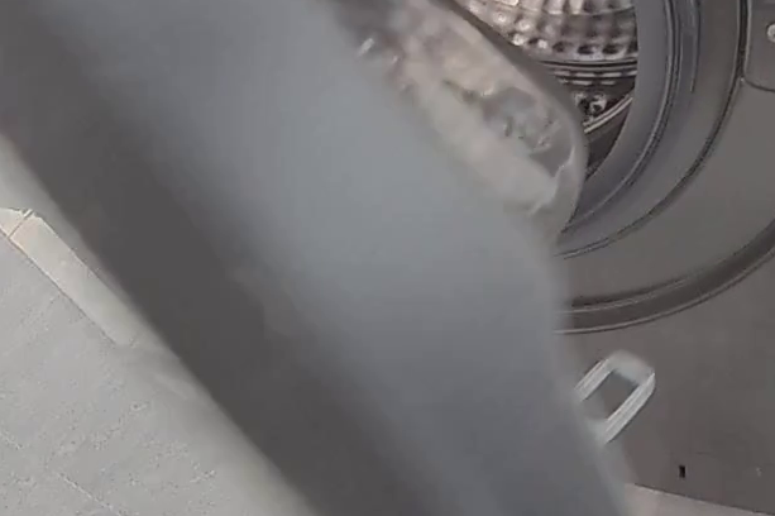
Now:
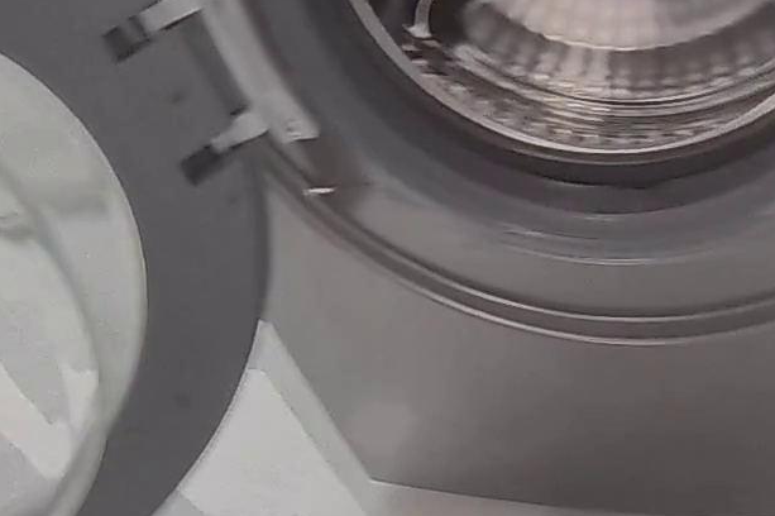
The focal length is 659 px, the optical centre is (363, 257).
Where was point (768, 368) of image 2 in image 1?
[576, 365]
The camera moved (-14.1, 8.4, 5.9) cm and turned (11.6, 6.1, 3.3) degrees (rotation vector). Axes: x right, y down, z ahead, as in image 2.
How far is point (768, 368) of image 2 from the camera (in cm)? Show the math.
In image 1: (576, 365)
Lens distortion: too large to triangulate
Estimated depth: about 35.9 cm
